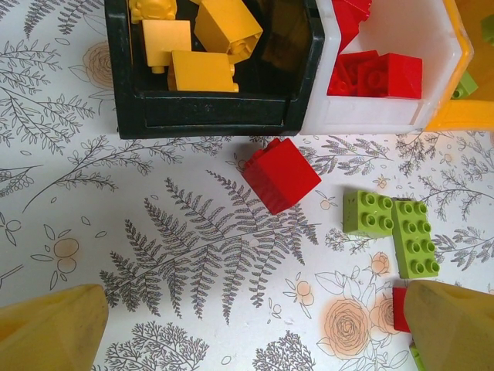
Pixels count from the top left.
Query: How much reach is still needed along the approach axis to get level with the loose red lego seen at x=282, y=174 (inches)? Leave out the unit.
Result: 4.4
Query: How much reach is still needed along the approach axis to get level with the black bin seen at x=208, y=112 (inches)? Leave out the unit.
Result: 4.6
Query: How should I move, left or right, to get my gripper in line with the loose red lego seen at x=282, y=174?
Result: right
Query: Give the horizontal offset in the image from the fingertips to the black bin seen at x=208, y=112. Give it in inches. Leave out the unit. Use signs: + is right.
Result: -1.1
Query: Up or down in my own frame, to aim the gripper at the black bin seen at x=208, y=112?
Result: up
